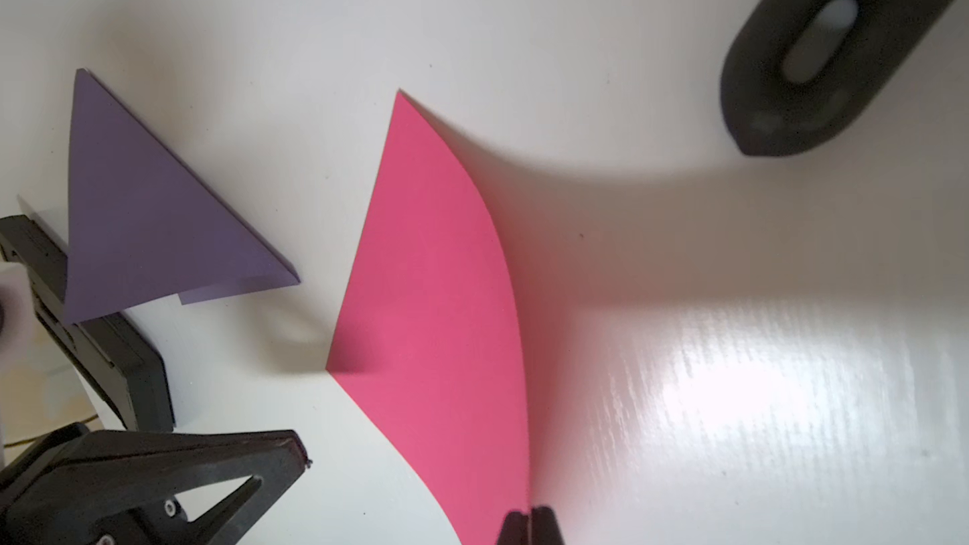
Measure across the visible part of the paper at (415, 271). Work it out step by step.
Physical span ≈ 15.8 cm
Opposite edges: (397, 97), (440, 505)
Span in pixels = √((440 − 397)² + (505 − 97)²) = 410 px
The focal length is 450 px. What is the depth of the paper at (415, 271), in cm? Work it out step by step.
Distance = focal length × physical span ÷ span in pixels = 450 × 15.8 ÷ 410 = 17.3 cm
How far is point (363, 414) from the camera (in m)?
0.212
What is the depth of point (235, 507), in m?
0.189
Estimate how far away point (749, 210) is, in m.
0.103
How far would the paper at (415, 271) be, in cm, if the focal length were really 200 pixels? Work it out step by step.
Distance = focal length × physical span ÷ span in pixels = 200 × 15.8 ÷ 410 = 7.7 cm
